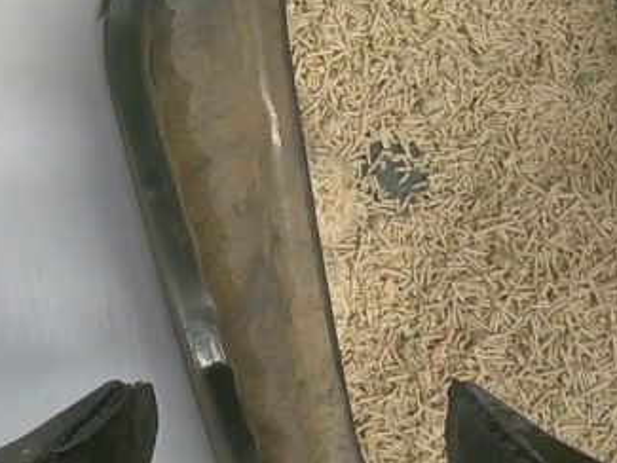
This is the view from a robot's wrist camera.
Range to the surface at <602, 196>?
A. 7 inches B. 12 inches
B
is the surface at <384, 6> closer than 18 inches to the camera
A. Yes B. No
A
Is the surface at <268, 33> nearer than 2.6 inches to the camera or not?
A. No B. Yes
A
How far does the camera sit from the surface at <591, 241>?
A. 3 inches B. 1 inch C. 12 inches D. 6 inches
C
